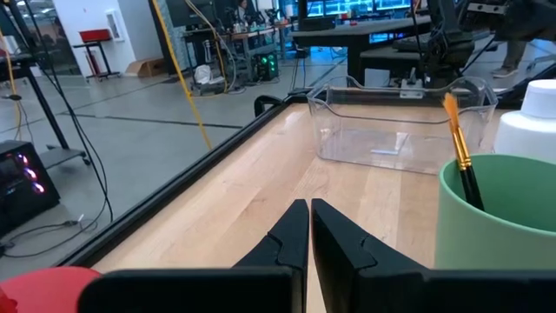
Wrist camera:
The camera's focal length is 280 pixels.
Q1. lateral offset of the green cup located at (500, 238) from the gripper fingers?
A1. 0.105 m right

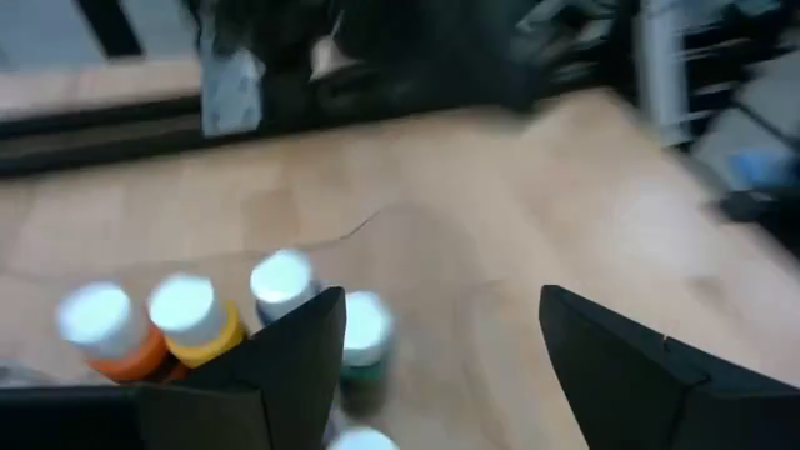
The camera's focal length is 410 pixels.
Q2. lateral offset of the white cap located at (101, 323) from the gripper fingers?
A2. 0.140 m left

